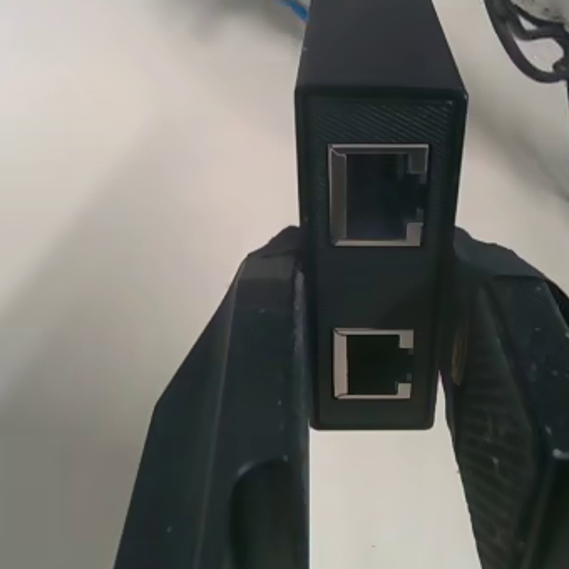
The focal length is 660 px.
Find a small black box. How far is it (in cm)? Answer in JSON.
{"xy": [379, 86], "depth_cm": 7.6}
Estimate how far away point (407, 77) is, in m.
0.078
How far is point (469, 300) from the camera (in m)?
0.078
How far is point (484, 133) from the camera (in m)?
0.435
